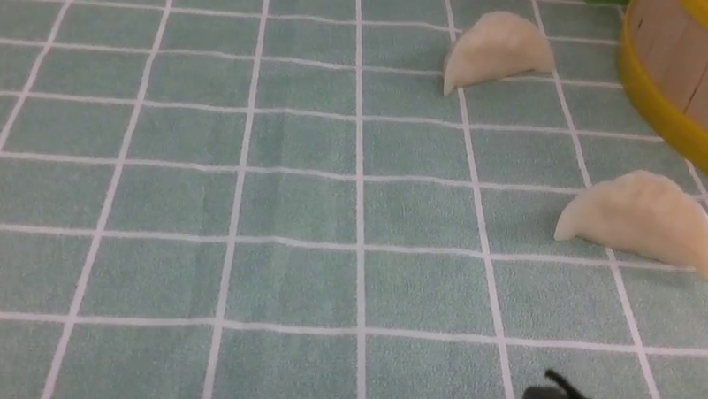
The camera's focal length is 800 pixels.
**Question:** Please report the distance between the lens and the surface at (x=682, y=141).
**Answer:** Measured from the camera, the surface at (x=682, y=141) is 13.7 inches away.

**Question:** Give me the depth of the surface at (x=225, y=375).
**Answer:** In this image, the depth of the surface at (x=225, y=375) is roughly 9.5 inches.

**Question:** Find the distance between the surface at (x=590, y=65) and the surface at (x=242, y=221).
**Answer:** Taking depth into account, the surface at (x=590, y=65) and the surface at (x=242, y=221) are 7.9 inches apart.

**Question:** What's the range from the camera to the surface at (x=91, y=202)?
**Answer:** In camera coordinates, the surface at (x=91, y=202) has a depth of 11.4 inches.

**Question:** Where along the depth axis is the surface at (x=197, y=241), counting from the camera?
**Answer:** The distance between the lens and the surface at (x=197, y=241) is 11.1 inches.

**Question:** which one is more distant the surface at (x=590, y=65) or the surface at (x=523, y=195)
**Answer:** Looking at the surface at (x=590, y=65) and the surface at (x=523, y=195), the one further back is the surface at (x=590, y=65).

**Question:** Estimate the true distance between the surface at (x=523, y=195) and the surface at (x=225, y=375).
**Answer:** The surface at (x=523, y=195) and the surface at (x=225, y=375) are 5.7 inches apart.

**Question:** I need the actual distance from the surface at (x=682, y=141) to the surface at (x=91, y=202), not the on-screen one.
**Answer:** The surface at (x=682, y=141) and the surface at (x=91, y=202) sit about 9.6 inches from each other.

